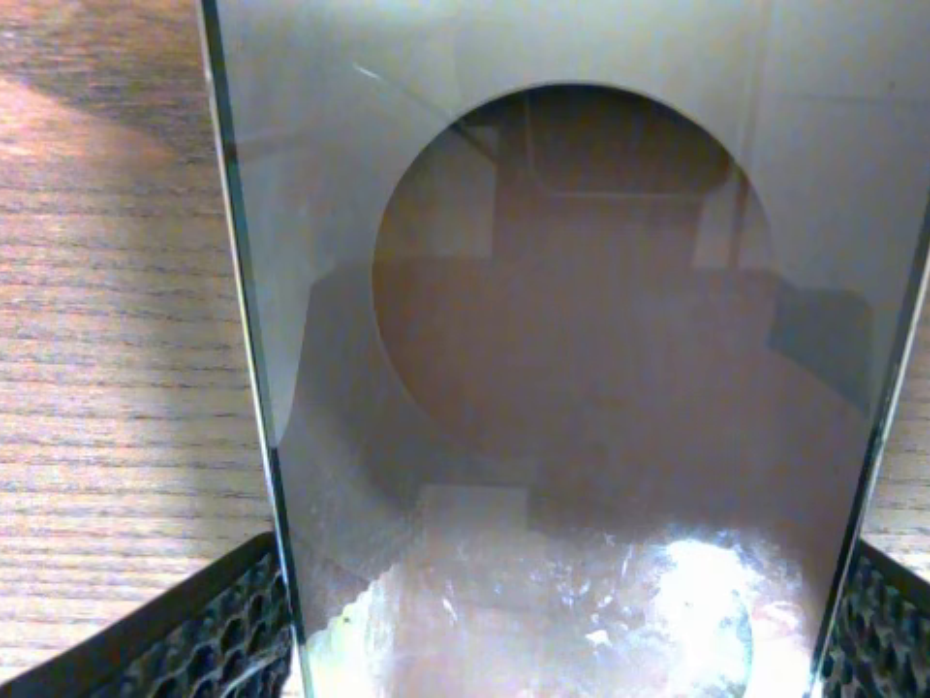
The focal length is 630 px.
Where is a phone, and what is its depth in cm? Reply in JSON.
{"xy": [586, 206], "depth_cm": 7.5}
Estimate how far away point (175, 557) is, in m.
0.097
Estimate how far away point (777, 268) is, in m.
0.078
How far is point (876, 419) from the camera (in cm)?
8.6
